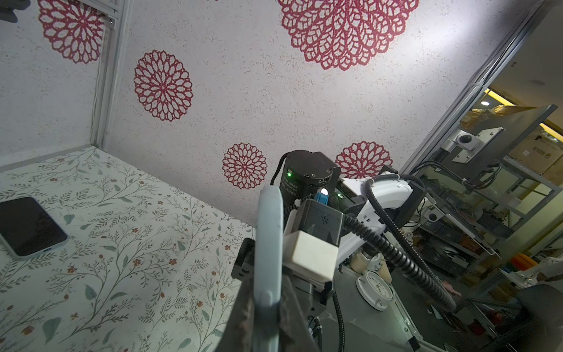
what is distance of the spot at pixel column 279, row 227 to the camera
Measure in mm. Approximately 76 mm
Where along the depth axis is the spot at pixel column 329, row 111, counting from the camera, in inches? Approximately 25.6 in
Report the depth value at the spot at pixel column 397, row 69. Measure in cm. Approximately 59.2 cm
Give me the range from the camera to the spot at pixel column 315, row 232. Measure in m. Approximately 0.136 m
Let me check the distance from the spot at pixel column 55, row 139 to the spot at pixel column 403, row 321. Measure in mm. Approximately 1312 mm
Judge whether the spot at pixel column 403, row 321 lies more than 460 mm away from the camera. Yes
